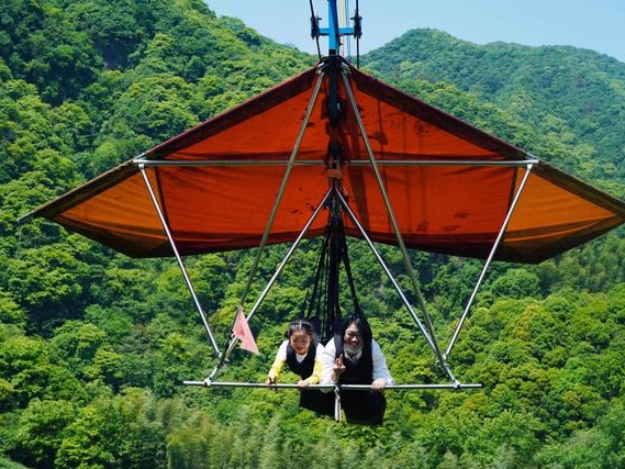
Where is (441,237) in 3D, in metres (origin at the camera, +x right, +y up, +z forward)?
(1.47, -0.04, 14.09)

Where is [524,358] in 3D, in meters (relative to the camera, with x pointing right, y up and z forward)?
(13.00, -7.61, 75.61)

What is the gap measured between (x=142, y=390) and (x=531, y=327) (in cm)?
2508

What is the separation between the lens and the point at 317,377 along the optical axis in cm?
1088

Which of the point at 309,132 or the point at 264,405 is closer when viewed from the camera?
the point at 309,132

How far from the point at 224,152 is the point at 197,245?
263cm

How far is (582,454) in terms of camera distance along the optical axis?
195 ft

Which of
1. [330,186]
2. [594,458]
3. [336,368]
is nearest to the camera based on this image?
[336,368]

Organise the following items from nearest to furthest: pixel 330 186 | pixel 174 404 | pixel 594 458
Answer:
pixel 330 186 → pixel 594 458 → pixel 174 404

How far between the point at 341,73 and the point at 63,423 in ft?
188

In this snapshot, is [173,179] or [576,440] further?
[576,440]

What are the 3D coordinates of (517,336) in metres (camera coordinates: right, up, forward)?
(12.92, -6.42, 77.55)

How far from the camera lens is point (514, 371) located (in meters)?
74.2

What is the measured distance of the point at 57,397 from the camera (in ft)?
227

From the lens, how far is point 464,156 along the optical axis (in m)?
11.8

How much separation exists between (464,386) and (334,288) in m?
2.34

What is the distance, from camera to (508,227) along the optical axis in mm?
13636

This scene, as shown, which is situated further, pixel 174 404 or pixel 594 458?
pixel 174 404

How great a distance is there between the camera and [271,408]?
73.0 meters

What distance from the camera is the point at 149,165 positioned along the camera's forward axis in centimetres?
1153

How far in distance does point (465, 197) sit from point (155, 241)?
3576mm

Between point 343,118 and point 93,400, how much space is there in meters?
63.8

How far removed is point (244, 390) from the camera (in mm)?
75405
